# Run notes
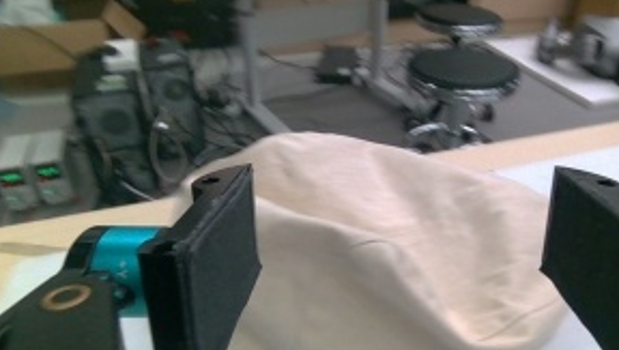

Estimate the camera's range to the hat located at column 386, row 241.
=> Approx. 0.23 meters.
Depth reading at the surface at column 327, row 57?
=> Approx. 2.51 meters.
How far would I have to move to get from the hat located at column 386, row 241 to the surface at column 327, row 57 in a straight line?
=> Approx. 2.38 meters.
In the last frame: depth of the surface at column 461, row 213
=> Approx. 0.32 meters.
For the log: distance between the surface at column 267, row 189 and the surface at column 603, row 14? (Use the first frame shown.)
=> Approx. 3.12 meters.
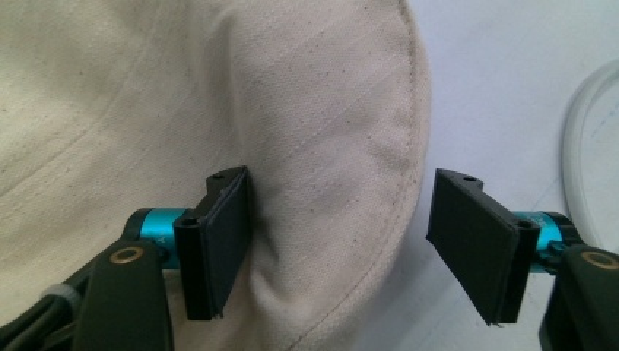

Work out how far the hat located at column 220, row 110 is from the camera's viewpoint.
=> Approx. 0.11 meters.
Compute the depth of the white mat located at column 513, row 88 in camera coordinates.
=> Approx. 0.13 meters.
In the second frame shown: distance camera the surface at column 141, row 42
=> Approx. 0.12 meters.
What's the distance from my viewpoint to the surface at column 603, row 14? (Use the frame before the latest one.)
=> Approx. 2.65 meters.
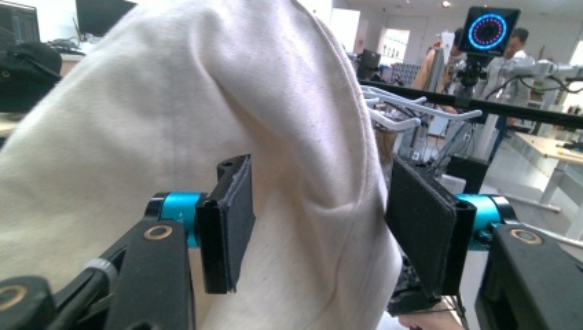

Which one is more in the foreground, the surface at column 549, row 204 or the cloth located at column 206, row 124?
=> The cloth located at column 206, row 124.
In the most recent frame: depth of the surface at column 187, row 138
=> Approx. 0.16 meters.
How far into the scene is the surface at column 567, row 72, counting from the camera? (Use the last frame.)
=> Approx. 2.13 meters.
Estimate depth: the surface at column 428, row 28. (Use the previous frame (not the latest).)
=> Approx. 0.14 meters.
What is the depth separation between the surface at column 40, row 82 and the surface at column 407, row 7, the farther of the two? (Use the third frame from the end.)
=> Approx. 0.49 meters.
